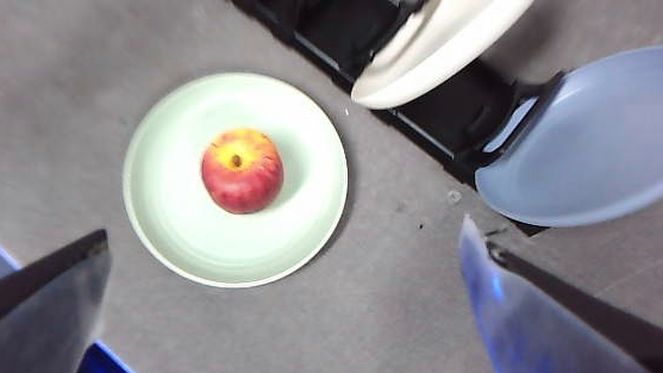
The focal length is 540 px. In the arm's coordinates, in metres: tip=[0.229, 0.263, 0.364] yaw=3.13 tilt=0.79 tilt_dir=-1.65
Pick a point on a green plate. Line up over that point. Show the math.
Green plate: pixel (214, 247)
Where the gripper would land: (259, 340)
Error right in the picture ≈ -0.043 m
Error up in the picture ≈ 0.078 m
Picture right, in the arm's axes = (cos(yaw), sin(yaw)) = (cos(3.13), sin(3.13)) = (-1.000, 0.012)
Picture up, in the arm's axes = (-sin(yaw), cos(yaw)) = (-0.012, -1.000)
Move = error right · picture right + error up · picture up = -0.043 · (-1.000, 0.012) + 0.078 · (-0.012, -1.000) = (0.042, -0.079) m
Goal = tip + move = (0.229, 0.263) + (0.042, -0.079) = (0.271, 0.184) m
Length of the move = √(0.042² + (-0.079)²) = 0.089 m
Lined up to begin with (within 0.02 m)? 0.089 ≥ 0.02, so no
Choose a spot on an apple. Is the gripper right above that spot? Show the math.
Apple: pixel (243, 173)
Where the gripper would land: (259, 340)
Error right in the picture ≈ -0.018 m
Error up in the picture ≈ 0.123 m
Picture right, in the arm's axes = (cos(yaw), sin(yaw)) = (cos(3.13), sin(3.13)) = (-1.000, 0.012)
Picture up, in the arm's axes = (-sin(yaw), cos(yaw)) = (-0.012, -1.000)
Move = error right · picture right + error up · picture up = -0.018 · (-1.000, 0.012) + 0.123 · (-0.012, -1.000) = (0.017, -0.123) m
Goal = tip + move = (0.229, 0.263) + (0.017, -0.123) = (0.246, 0.140) m
Length of the move = √(0.017² + (-0.123)²) = 0.124 m
Lined up (within 0.02 m)? 0.124 ≥ 0.02, so no
